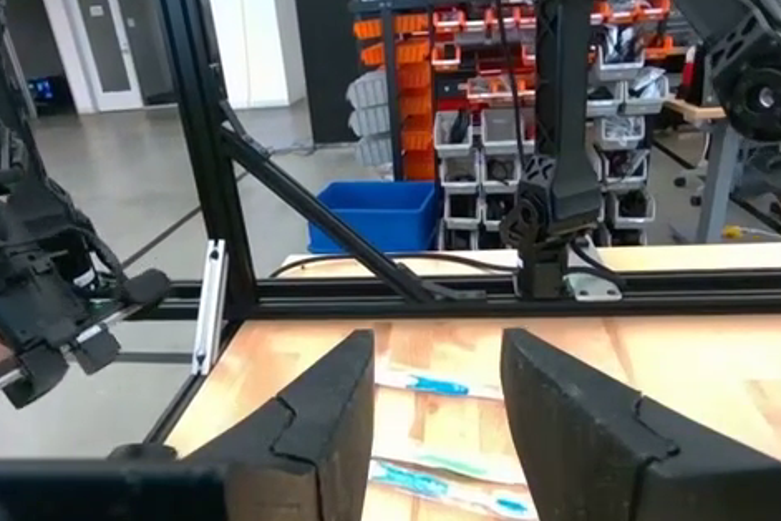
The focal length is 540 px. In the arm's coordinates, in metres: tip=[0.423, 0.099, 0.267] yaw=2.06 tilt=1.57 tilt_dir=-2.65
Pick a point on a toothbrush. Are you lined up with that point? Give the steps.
Toothbrush: pixel (498, 503)
Going straight down, the gripper lands: below the picture
Error right in the picture ≈ 0.046 m
Error up in the picture ≈ 0.203 m
Picture right, in the arm's axes = (cos(yaw), sin(yaw)) = (cos(2.06), sin(2.06)) = (-0.470, 0.883)
Picture up, in the arm's axes = (-sin(yaw), cos(yaw)) = (-0.883, -0.470)
Move = error right × picture right + error up × picture up = 0.046 × (-0.470, 0.883) + 0.203 × (-0.883, -0.470) = (-0.201, -0.055) m
Goal = tip + move = (0.423, 0.099) + (-0.201, -0.055) = (0.222, 0.044) m
Distance to move = √((-0.201)² + (-0.055)²) = 0.208 m
Lined up (within 0.02 m)? 0.208 ≥ 0.02, so no
